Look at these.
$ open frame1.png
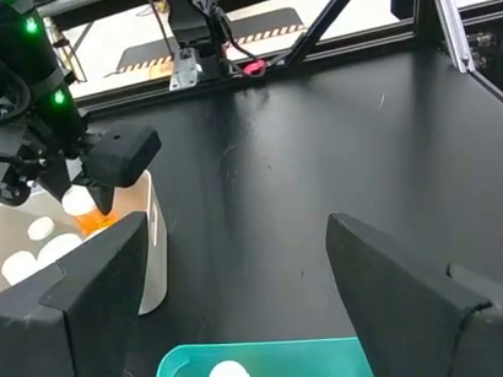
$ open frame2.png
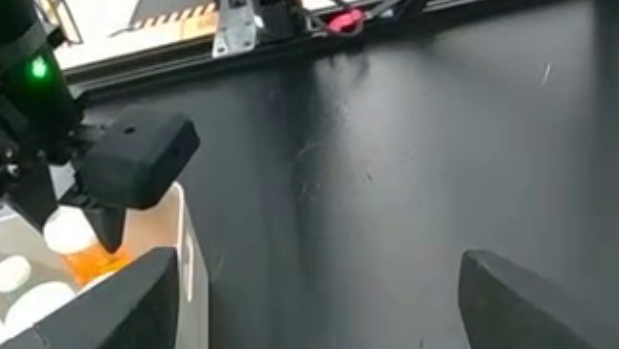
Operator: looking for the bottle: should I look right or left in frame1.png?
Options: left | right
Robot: left
